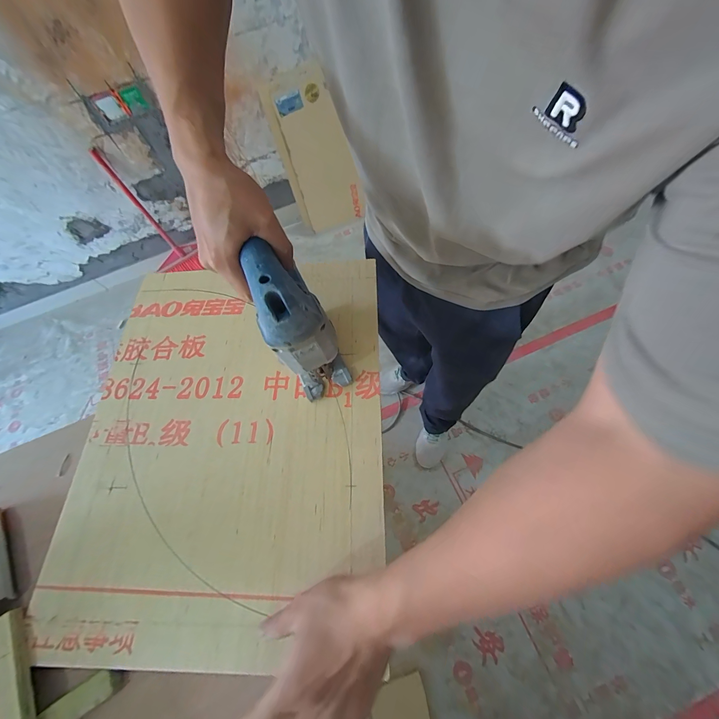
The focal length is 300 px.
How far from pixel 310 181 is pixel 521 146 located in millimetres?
1942

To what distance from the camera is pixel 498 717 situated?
85.1cm

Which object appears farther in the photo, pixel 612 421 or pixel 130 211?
pixel 130 211

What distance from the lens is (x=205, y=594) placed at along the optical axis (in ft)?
1.139

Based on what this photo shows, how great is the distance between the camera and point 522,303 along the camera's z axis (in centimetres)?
44.5

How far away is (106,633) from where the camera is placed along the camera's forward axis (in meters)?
0.340

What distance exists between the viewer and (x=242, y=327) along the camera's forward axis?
0.487m

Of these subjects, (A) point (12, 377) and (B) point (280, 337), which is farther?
(A) point (12, 377)

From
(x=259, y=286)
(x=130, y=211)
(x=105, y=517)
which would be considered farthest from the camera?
(x=130, y=211)

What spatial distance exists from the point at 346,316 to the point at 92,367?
1491mm

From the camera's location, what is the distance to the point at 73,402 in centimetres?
131.1

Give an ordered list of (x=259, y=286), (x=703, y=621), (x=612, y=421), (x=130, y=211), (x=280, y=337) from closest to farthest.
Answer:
(x=612, y=421)
(x=259, y=286)
(x=280, y=337)
(x=703, y=621)
(x=130, y=211)

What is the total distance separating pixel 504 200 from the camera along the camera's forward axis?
246 millimetres

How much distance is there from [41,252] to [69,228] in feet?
0.593

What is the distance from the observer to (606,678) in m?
0.868

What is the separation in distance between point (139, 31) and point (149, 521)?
1.651ft

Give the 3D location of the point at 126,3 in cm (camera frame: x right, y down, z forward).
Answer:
(-19.3, -29.5, 25.1)

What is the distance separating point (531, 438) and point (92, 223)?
1.969 meters

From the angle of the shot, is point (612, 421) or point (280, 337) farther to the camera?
point (280, 337)

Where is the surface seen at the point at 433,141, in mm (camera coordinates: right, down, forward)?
(59, -174, 242)

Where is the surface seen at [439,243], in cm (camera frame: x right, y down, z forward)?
(9.0, -13.1, 34.2)

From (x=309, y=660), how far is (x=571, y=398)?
1.170 meters

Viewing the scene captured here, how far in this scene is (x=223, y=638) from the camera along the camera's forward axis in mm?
331
